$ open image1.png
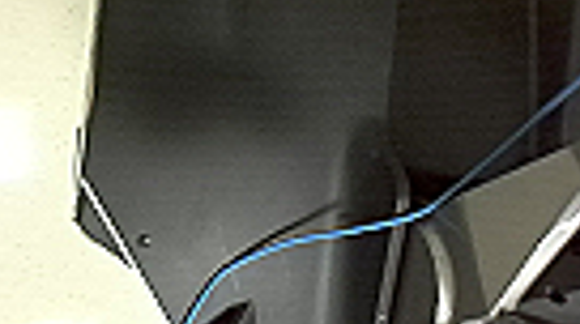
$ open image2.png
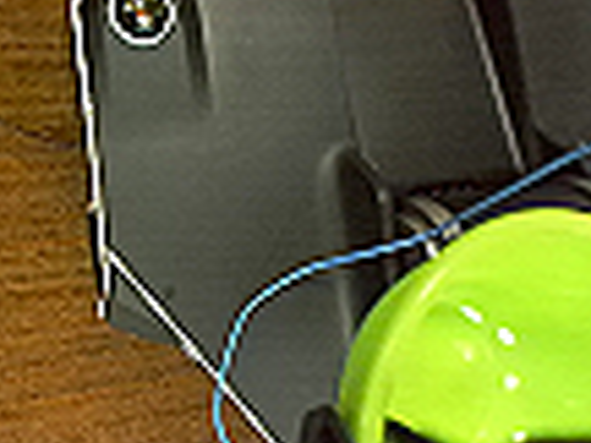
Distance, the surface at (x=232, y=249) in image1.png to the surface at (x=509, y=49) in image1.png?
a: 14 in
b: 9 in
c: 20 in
a
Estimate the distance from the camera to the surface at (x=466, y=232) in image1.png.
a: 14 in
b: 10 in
b
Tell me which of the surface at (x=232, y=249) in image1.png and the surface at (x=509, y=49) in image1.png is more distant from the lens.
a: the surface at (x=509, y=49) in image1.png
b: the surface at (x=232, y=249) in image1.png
a
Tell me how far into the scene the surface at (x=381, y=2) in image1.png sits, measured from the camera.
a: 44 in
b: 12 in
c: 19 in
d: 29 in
b
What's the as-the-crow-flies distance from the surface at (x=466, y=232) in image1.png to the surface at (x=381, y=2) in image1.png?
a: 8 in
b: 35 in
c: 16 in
a
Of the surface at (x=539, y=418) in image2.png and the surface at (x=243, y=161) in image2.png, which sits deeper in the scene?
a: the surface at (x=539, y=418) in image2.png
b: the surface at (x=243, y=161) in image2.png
b
